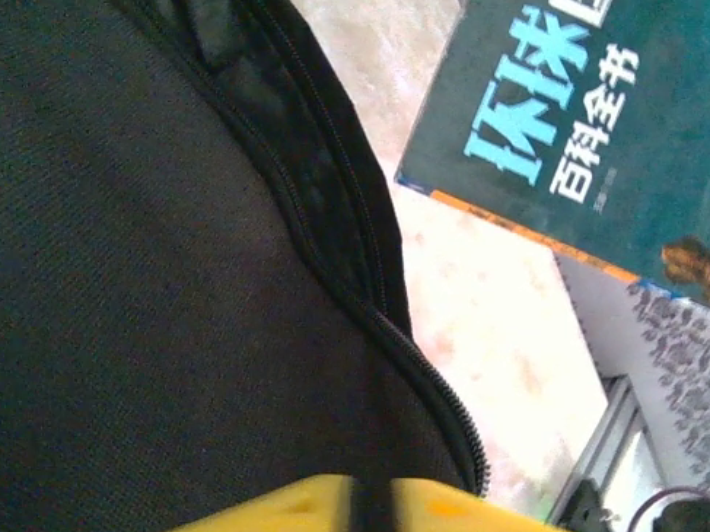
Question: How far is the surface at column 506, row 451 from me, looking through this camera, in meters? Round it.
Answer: 0.44

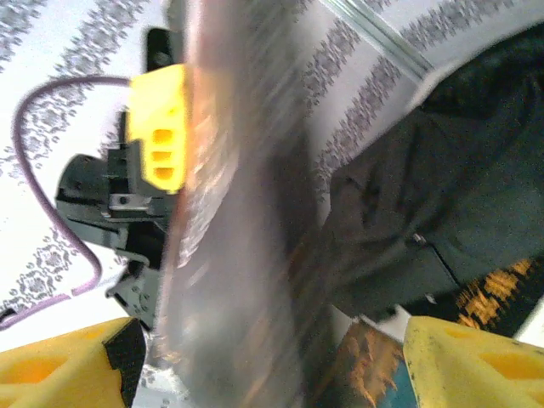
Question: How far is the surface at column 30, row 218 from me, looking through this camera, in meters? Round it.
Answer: 0.63

